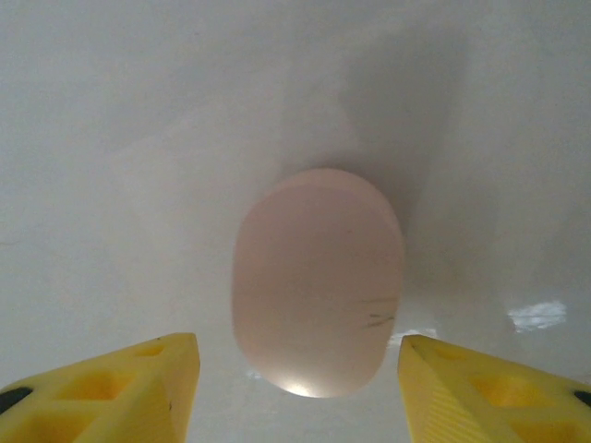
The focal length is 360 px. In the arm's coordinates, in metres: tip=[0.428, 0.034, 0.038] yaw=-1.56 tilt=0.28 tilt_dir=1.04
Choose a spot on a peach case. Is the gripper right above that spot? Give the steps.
Peach case: at (319, 281)
Spot straight below the gripper: (298, 351)
Gap right in the picture ≈ 0.005 m
Gap up in the picture ≈ 0.025 m
Picture right, in the arm's axes = (cos(yaw), sin(yaw)) = (cos(-1.56), sin(-1.56)) = (0.011, -1.000)
Picture up, in the arm's axes = (-sin(yaw), cos(yaw)) = (1.000, 0.011)
Move = gap right * picture right + gap up * picture up = 0.005 * (0.011, -1.000) + 0.025 * (1.000, 0.011) = (0.025, -0.005) m
New position = tip + move = (0.428, 0.034) + (0.025, -0.005) = (0.453, 0.029) m
Length of the move = sqrt(0.025^2 + (-0.005)^2) = 0.025 m
Lined up (within 0.02 m)? 0.025 >= 0.02, so no
